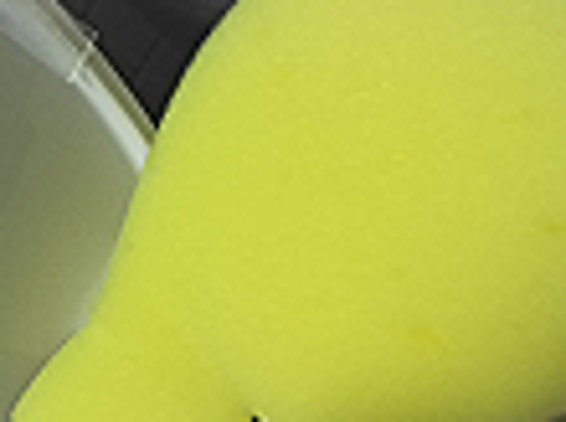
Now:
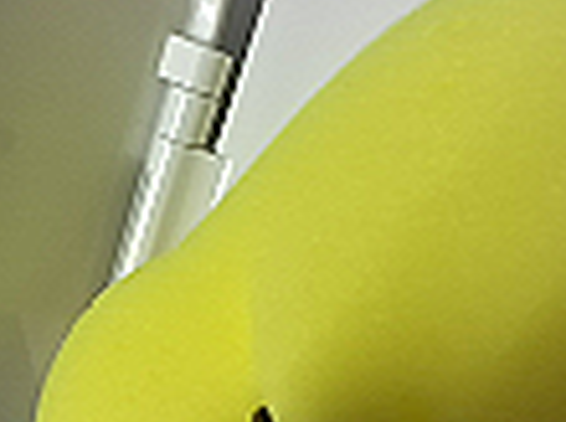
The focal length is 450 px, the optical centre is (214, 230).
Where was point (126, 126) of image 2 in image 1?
[77, 306]
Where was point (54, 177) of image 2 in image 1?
[0, 341]
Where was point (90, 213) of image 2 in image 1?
[25, 374]
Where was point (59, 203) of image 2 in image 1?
out of view
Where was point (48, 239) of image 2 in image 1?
out of view
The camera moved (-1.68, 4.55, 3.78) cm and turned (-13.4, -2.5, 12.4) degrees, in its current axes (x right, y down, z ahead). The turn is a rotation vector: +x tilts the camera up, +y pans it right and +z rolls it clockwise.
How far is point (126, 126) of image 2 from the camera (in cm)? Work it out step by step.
Match in image 1: (77, 306)
Lens distortion: small
Corrected for the turn = (77, 306) rotated by (13.4, 2.5, -12.4) degrees = (108, 225)
Disparity in y = 225 − 126 = 99 px
Pixels from centre = 225 − 230 = -5 px
Depth = (focal length × move down − pixels from centre × move ahead) ÷ disparity = (450 × 4.55 − (-5) × 3.78) ÷ 99 = (2047.5 − (-18.9)) ÷ 99 = 2066.4 ÷ 99 = 20.9 cm
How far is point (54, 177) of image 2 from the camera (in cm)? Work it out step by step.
Match in image 1: (0, 341)
Lens distortion: small
Corrected for the turn = (0, 341) rotated by (13.4, 2.5, -12.4) degrees = (47, 272)
Disparity in y = 272 − 177 = 95 px
Pixels from centre = 272 − 230 = 42 px
Depth = (focal length × move down − pixels from centre × move ahead) ÷ disparity = (450 × 4.55 − 42 × 3.78) ÷ 95 = (2047.5 − 158.76) ÷ 95 = 1888.74 ÷ 95 = 19.9 cm
